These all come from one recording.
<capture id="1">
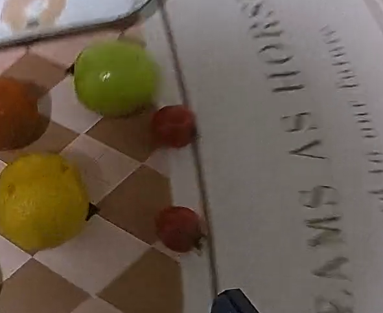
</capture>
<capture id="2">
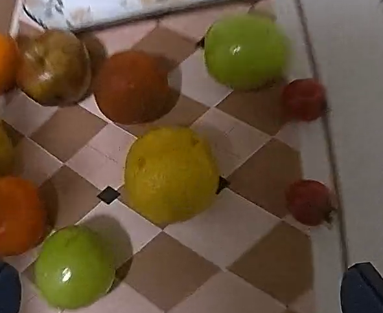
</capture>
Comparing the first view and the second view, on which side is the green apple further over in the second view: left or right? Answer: right
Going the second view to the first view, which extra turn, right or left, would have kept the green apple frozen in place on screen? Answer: left
